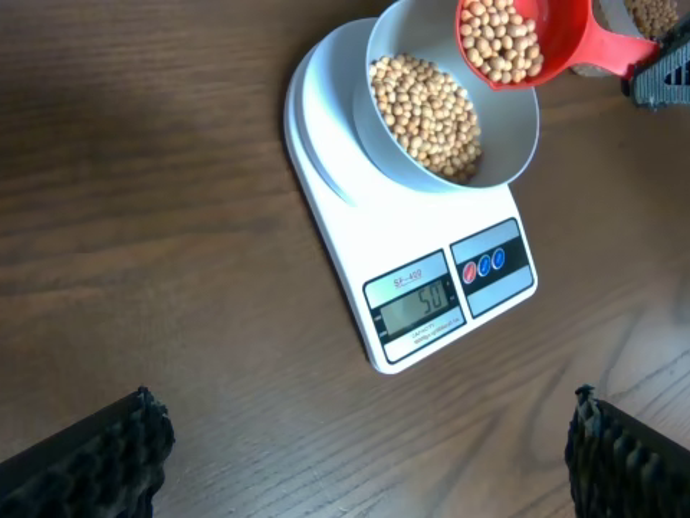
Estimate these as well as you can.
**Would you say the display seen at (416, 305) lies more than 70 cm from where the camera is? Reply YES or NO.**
NO

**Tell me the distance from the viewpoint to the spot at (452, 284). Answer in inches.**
Estimated at 12.6 in.

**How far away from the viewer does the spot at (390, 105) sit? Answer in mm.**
Depth: 288 mm.

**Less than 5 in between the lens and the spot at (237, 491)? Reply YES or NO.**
NO

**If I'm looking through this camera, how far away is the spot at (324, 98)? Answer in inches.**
Roughly 11.2 in.

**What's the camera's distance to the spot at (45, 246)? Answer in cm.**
Estimated at 25.0 cm.

